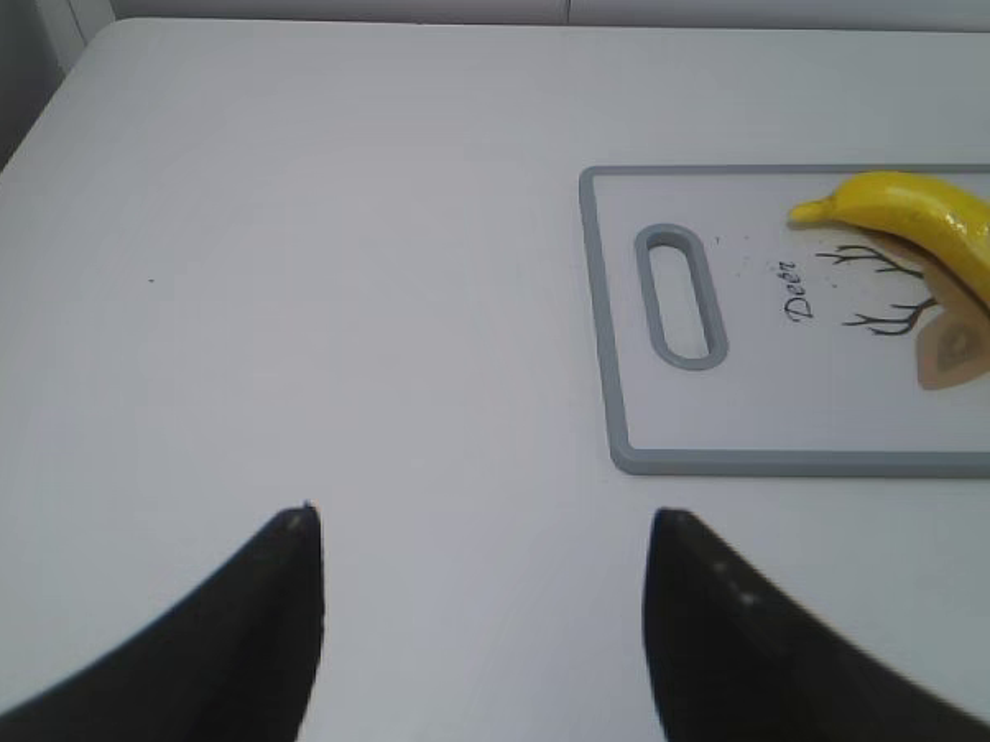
For alignment with the board at pixel (793, 463), is a left correction of the hand required? nope
Relative to the hand, does the banana at pixel (916, 216) fall on the left or right? right
Looking down the gripper's axis, how far ahead of the tips is the board at pixel (793, 463) (inches)? A rough figure will do. Leave out the unit. 9
How far must the end effector move forward until its tips are level with the banana at pixel (916, 216) (inches)? A rough figure will do. Leave out the unit. 14
